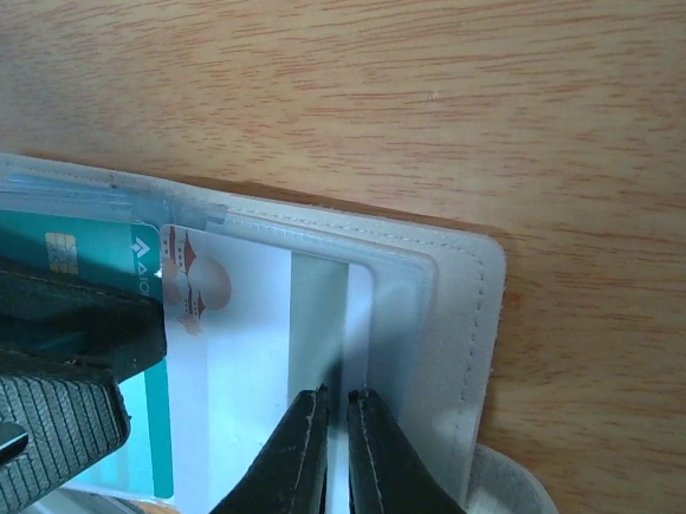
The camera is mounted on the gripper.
spatial distance the teal card at (43, 248) to the white red-marked card at (238, 360) = 0.058 meters
spatial distance the surface at (671, 174) to the surface at (490, 327) = 0.035 meters
spatial distance the surface at (386, 84) to the surface at (97, 125) = 0.084 meters
